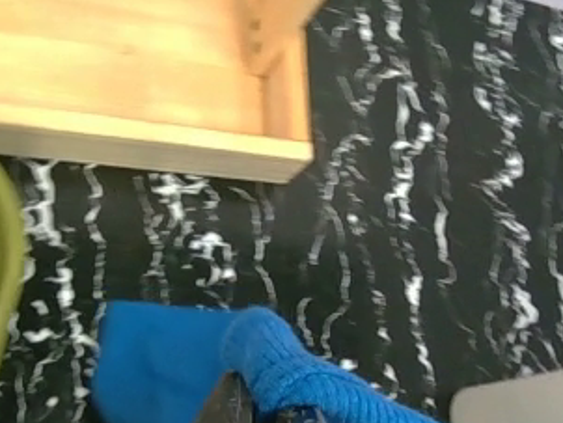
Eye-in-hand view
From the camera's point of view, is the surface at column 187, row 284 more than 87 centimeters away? no
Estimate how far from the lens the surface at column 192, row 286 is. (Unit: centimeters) 56.6 centimeters or so.
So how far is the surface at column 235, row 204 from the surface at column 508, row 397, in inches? About 10.6 inches apart.
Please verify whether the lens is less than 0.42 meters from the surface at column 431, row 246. no
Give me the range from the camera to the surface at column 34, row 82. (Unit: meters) Somewhere near 0.565 meters.
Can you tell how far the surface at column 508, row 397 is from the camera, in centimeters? That's 56.1 centimeters.
